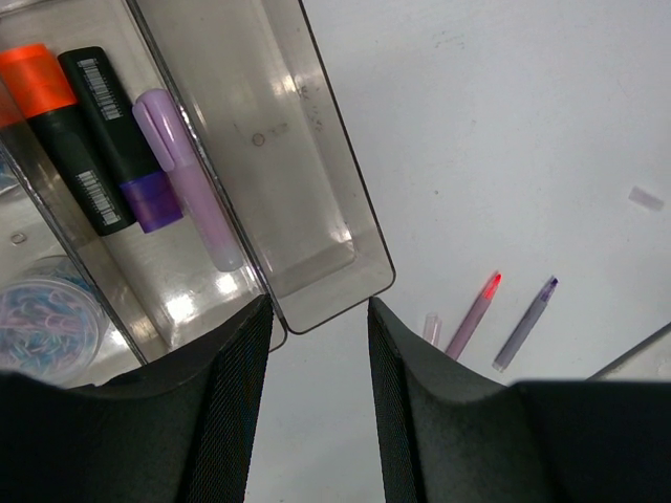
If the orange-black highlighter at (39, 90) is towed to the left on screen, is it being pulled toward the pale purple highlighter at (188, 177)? No
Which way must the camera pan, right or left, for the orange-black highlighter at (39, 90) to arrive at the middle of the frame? Left
